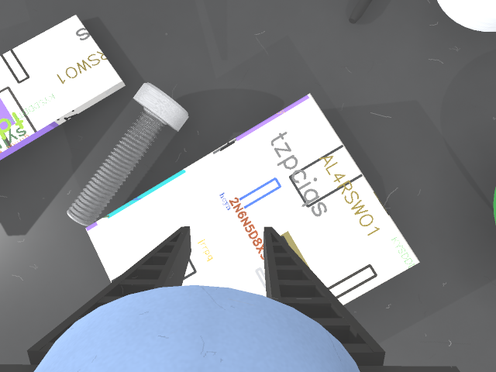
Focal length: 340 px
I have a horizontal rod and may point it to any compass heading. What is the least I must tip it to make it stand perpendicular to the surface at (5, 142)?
79 deg
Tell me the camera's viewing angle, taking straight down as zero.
10 deg
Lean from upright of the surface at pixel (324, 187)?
90 deg
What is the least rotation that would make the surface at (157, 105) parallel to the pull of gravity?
70 deg
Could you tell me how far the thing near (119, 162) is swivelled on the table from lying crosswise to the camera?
54 deg
